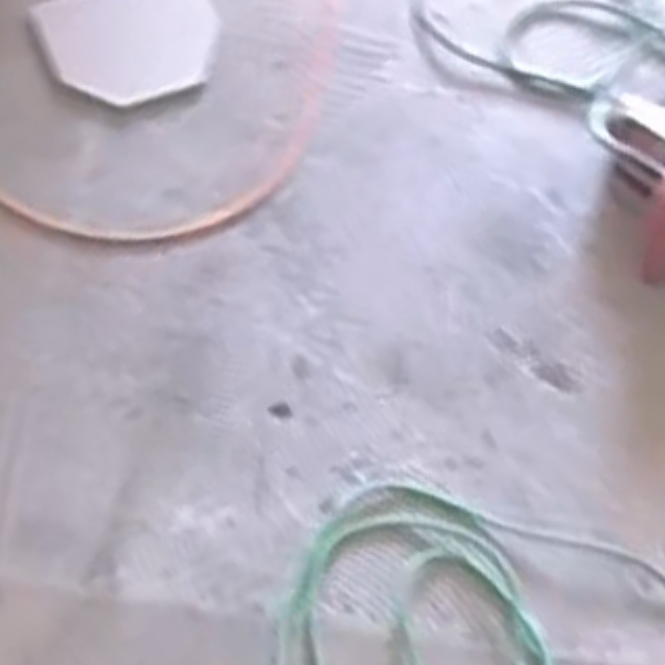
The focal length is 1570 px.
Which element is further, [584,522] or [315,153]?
[315,153]

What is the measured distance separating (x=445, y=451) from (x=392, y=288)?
0.553ft

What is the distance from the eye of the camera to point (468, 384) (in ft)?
4.716

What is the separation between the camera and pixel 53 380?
1.410 m

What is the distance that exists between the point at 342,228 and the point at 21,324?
0.318m

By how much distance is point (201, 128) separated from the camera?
5.036 feet

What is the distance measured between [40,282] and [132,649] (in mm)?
351

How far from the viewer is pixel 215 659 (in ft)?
4.316

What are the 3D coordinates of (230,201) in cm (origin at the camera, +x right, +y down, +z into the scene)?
(-9.8, -12.7, 150.5)

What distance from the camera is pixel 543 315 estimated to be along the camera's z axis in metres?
1.475

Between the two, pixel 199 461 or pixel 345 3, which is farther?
pixel 345 3

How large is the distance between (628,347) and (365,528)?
11.83 inches

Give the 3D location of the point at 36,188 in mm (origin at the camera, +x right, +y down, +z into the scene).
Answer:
(-281, -137, 1478)

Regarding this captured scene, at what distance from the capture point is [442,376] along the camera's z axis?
1.439 metres

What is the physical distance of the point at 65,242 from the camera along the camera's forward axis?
4.814 feet

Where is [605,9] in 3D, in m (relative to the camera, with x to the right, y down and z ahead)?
(0.280, -0.332, 1.615)

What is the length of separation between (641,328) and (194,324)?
1.345ft

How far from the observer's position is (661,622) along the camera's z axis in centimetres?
135.0

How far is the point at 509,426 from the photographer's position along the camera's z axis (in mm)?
1419

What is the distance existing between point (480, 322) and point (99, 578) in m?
0.421
